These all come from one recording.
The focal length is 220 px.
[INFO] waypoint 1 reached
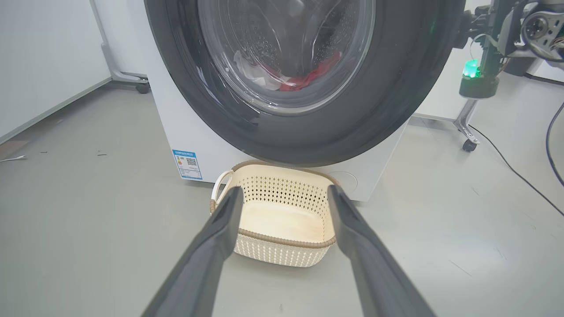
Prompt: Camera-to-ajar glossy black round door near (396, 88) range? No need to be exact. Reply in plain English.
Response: Judging by eye, the ajar glossy black round door near (396, 88) is 38 cm from the camera.

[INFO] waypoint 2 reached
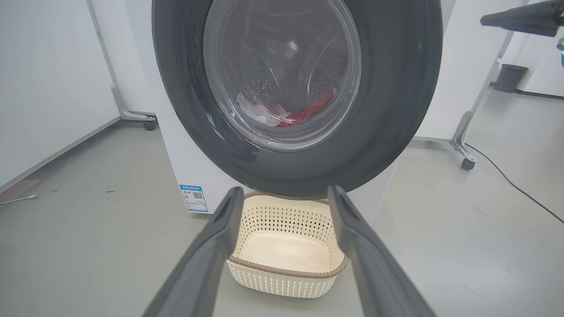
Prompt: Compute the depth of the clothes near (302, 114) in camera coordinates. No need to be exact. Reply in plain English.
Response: The scene depth at the clothes near (302, 114) is 51 cm.

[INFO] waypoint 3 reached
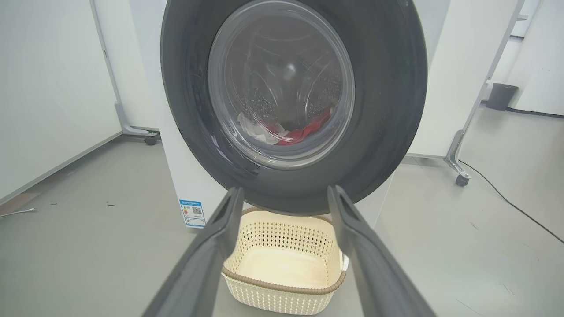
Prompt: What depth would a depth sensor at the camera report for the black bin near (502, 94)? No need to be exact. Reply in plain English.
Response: The black bin near (502, 94) appears at a camera distance of 247 cm.

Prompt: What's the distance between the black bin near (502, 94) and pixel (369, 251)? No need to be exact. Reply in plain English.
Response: The segment joining the black bin near (502, 94) and pixel (369, 251) has a length of 369 cm.

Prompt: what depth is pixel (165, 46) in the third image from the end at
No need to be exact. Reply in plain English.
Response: The scene depth at pixel (165, 46) in the third image from the end is 39 cm.

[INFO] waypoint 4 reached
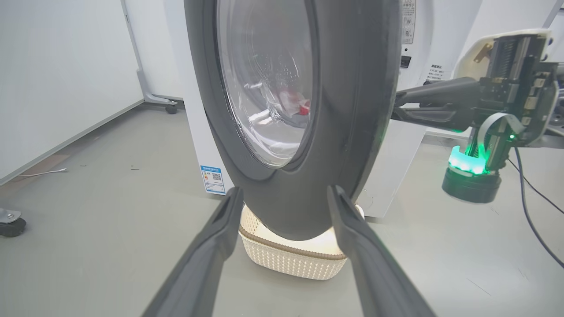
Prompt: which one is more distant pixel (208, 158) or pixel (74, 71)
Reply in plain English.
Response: Comparing how far pixel (208, 158) and pixel (74, 71) are from the camera, the farther is pixel (74, 71).

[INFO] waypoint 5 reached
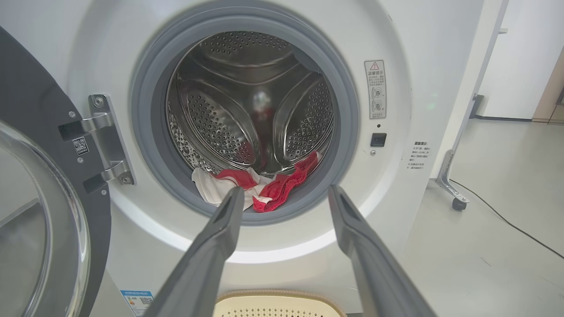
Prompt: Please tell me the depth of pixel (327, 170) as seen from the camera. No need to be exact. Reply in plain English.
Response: Pixel (327, 170) lies at roughly 35 cm from the camera.

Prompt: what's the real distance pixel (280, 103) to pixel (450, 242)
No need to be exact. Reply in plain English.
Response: Straight-line distance, pixel (280, 103) to pixel (450, 242): 80 cm.

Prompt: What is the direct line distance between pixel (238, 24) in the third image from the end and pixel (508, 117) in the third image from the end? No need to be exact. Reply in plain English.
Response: The distance from pixel (238, 24) in the third image from the end to pixel (508, 117) in the third image from the end is 338 cm.

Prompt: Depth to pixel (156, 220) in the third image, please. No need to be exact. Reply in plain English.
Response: Along the camera's viewing axis, pixel (156, 220) in the third image is 74 cm out.

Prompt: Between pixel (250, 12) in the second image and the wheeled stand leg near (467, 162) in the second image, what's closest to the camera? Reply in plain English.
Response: Of pixel (250, 12) in the second image and the wheeled stand leg near (467, 162) in the second image, the shallower in depth is pixel (250, 12) in the second image.

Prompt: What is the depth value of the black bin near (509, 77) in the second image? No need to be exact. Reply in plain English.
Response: Seen from the camera, the black bin near (509, 77) in the second image lies at a depth of 239 cm.

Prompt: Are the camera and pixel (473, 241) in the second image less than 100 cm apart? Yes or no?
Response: yes

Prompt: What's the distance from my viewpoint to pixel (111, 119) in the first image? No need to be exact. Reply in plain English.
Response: The image puts pixel (111, 119) in the first image at a depth of 93 cm.

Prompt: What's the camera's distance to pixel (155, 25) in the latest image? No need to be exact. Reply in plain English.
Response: Seen from the camera, pixel (155, 25) in the latest image lies at a depth of 25 cm.

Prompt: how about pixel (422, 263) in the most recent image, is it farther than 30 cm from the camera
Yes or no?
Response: yes

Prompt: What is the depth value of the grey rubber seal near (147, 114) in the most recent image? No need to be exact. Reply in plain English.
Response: The grey rubber seal near (147, 114) in the most recent image sits 30 cm from the camera.

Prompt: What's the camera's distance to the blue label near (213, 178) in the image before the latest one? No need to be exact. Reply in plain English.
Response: In camera coordinates, the blue label near (213, 178) in the image before the latest one has a depth of 67 cm.

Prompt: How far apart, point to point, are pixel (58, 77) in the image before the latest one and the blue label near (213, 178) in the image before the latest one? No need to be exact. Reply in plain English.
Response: Pixel (58, 77) in the image before the latest one and the blue label near (213, 178) in the image before the latest one are 74 cm apart.

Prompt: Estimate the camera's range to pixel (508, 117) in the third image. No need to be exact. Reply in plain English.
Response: Pixel (508, 117) in the third image has a depth from the camera of 239 cm.

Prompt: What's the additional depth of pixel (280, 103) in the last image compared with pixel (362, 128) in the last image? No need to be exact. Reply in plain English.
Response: The front-to-back separation from pixel (362, 128) in the last image back to pixel (280, 103) in the last image is 28 cm.

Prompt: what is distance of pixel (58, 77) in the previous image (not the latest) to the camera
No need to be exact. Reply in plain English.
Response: The camera sees pixel (58, 77) in the previous image (not the latest) at a depth of 77 cm.

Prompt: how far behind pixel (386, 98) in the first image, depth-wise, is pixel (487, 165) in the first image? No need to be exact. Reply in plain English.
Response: Relative to pixel (386, 98) in the first image, pixel (487, 165) in the first image is further back by 55 cm.

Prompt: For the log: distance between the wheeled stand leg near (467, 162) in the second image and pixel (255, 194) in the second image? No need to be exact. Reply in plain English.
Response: The actual distance between the wheeled stand leg near (467, 162) in the second image and pixel (255, 194) in the second image is close to 107 cm.

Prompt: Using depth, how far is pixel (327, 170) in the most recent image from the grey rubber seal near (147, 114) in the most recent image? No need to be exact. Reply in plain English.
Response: The distance from pixel (327, 170) in the most recent image to the grey rubber seal near (147, 114) in the most recent image is 28 cm.

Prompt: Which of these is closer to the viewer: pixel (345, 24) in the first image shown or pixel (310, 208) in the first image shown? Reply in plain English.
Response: Comparing how far pixel (345, 24) in the first image shown and pixel (310, 208) in the first image shown are from the camera, the nearer is pixel (345, 24) in the first image shown.

